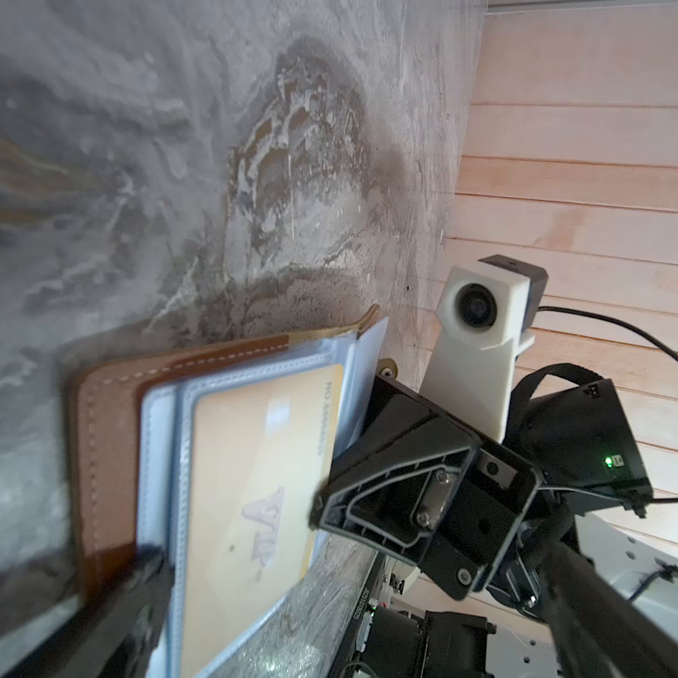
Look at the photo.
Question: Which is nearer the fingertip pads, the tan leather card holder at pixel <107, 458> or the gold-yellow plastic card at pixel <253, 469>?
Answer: The gold-yellow plastic card.

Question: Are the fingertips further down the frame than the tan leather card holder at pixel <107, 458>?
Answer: Yes.

